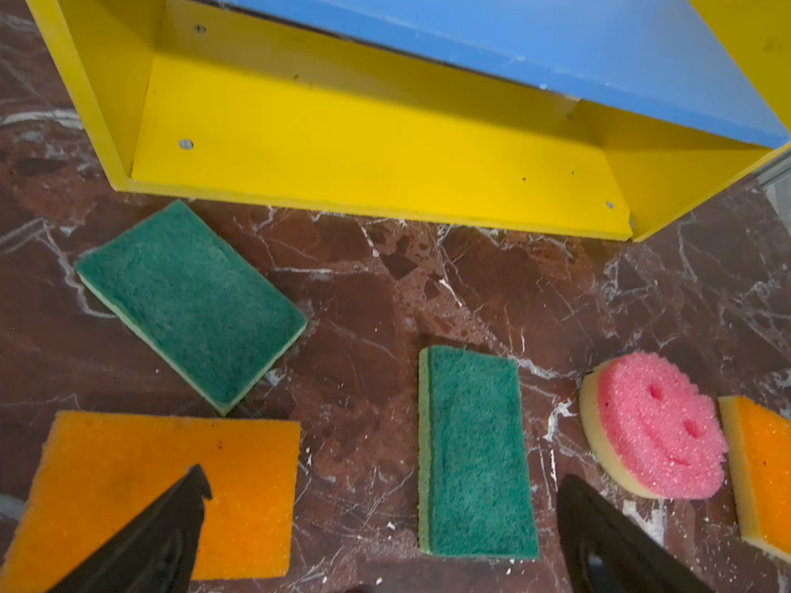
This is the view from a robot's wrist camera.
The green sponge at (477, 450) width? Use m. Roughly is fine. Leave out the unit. 0.07
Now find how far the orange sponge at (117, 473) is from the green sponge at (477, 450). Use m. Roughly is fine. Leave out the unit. 0.20
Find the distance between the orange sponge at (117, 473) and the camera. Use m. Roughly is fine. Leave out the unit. 0.17
